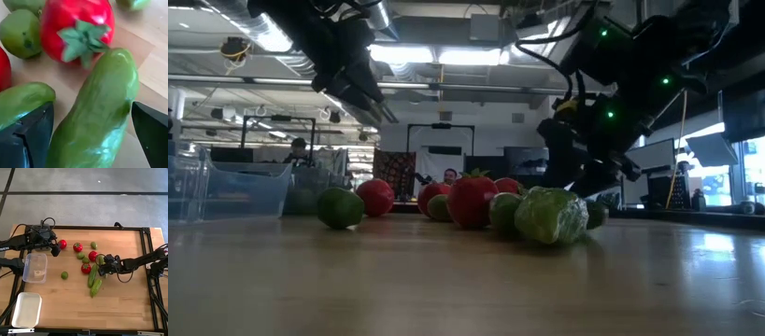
The TCP must translate sideways to align with the tomato at (73, 28), by 18 mm to the left.
The camera's distance to the tomato at (73, 28) comes out to 123 mm.
